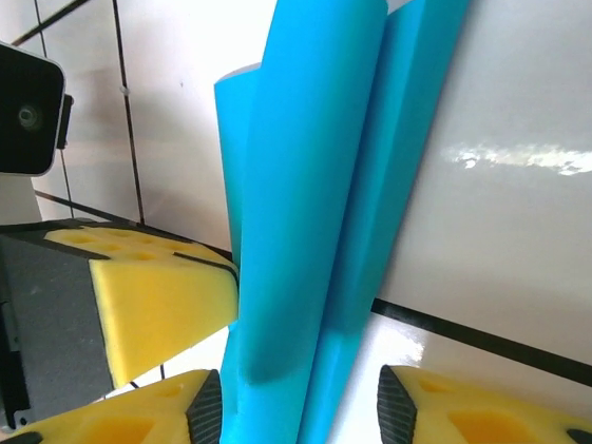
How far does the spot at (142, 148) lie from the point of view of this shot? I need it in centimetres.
17.1 centimetres.
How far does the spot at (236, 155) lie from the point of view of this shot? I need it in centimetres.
12.0 centimetres.
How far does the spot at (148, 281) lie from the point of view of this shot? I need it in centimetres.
11.0 centimetres.
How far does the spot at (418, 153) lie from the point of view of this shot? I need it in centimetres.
8.2 centimetres.
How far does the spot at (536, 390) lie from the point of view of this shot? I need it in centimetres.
7.7 centimetres.
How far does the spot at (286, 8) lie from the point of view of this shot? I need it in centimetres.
7.2 centimetres.
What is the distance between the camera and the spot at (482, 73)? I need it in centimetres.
7.4 centimetres.
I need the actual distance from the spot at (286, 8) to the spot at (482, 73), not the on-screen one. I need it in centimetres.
3.6 centimetres.
